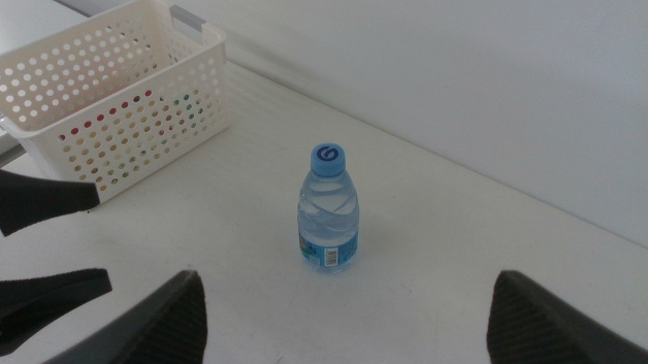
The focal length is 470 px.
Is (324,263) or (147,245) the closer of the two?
(324,263)

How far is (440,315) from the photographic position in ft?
1.622

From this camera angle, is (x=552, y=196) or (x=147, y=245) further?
(x=552, y=196)

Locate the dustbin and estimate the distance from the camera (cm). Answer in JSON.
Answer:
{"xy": [117, 109], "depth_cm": 51.8}

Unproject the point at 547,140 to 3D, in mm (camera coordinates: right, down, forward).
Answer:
(260, -48, 551)

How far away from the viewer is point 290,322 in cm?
48.4

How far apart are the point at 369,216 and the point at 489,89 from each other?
0.207m

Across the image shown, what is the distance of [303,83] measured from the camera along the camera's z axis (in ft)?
2.426

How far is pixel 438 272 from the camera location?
0.531 meters

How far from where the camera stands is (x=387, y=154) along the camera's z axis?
66.5 centimetres

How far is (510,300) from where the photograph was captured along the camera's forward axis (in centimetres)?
10.7

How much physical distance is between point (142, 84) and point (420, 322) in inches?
15.83

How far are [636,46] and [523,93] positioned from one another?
0.117 metres

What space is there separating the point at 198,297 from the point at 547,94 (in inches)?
19.77

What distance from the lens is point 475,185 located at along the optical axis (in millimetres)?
627

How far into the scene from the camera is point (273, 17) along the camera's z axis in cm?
68.6

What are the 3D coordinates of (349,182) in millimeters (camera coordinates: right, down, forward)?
(24, 0, 439)

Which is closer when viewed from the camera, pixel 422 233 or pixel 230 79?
pixel 422 233
